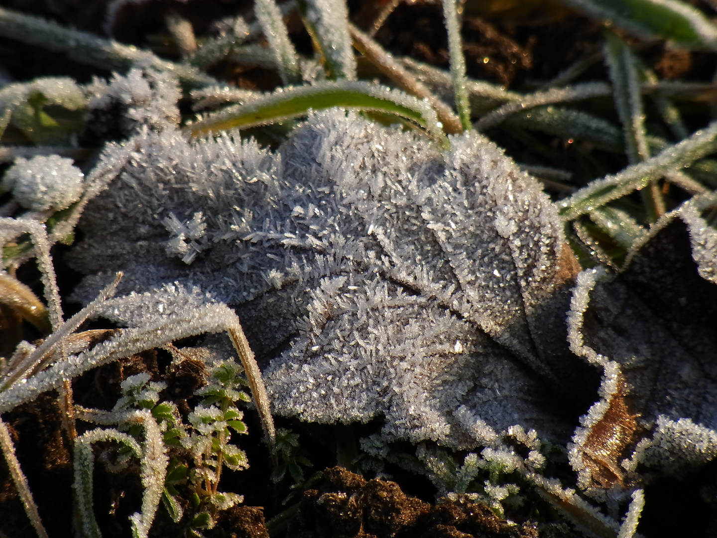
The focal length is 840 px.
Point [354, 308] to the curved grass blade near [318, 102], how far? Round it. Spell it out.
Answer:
three centimetres
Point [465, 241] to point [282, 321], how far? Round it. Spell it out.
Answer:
three centimetres
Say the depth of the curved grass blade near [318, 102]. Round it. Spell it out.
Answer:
thirteen centimetres
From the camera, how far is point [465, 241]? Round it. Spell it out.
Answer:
twelve centimetres
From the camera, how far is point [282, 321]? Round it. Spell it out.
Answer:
twelve centimetres
